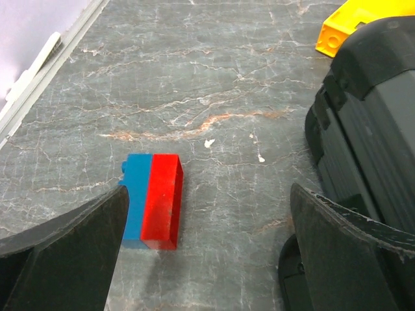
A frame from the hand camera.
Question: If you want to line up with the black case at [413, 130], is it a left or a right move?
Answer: right

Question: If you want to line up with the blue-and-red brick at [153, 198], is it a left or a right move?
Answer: left

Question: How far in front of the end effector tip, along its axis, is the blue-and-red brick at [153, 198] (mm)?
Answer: 19 mm

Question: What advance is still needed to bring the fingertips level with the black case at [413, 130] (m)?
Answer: 0.007 m

